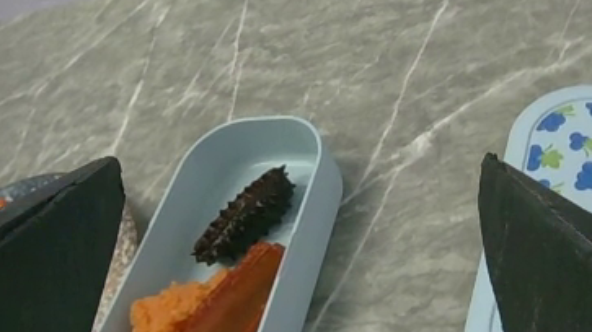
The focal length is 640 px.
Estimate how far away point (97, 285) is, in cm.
13.3
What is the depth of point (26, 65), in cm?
69.6
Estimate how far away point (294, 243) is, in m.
0.332
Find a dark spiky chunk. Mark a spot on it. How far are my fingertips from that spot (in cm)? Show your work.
Where the fingertips would meet: pixel (295, 175), depth: about 14.9 cm
Dark spiky chunk: pixel (258, 209), depth: about 37.5 cm
Ahead = object depth - fingertip depth = 37.5 - 14.9 = 22.6 cm
Right of the fingertips: about -3.0 cm
Down from the fingertips: about 4.8 cm
Total distance = sqrt(ahead^2 + right^2 + down^2) = sqrt(22.6^2 + (-3.0)^2 + 4.8^2) = 23.3 cm
